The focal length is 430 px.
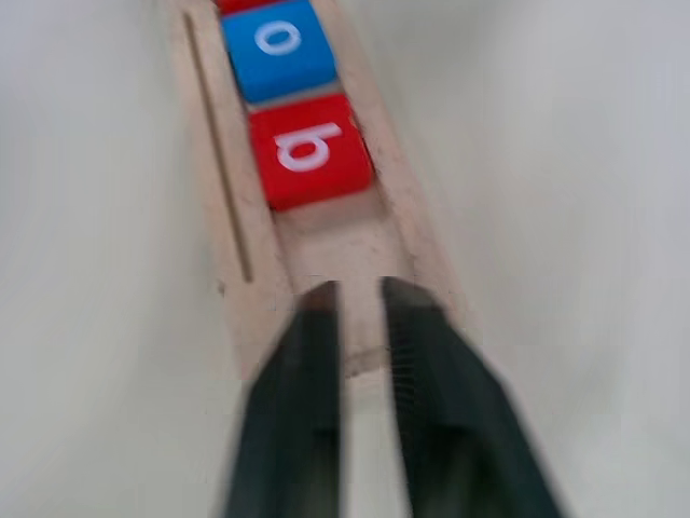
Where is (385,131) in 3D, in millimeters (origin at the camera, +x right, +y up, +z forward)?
(15, 40, 132)

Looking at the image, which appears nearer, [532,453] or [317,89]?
[532,453]

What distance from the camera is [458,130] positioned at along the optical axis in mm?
139

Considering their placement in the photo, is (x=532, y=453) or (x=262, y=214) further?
(x=262, y=214)

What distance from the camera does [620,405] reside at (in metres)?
0.11

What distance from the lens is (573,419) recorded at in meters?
0.11

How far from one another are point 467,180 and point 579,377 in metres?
0.07

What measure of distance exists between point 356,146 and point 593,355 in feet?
0.29

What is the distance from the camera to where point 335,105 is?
0.13 m

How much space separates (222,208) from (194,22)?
0.08m

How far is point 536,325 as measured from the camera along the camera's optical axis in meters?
0.12

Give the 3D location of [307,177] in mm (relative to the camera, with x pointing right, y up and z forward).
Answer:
(-9, 24, 123)

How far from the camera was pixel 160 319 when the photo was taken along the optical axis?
12.7 cm

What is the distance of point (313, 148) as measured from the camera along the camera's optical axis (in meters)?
0.13

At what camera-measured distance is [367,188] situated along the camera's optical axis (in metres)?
0.13

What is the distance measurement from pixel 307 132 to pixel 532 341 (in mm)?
88

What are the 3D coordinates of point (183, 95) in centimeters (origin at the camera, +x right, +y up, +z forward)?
(-5.1, 5.4, 13.9)

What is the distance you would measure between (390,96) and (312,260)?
0.07 metres

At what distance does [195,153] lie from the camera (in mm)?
131
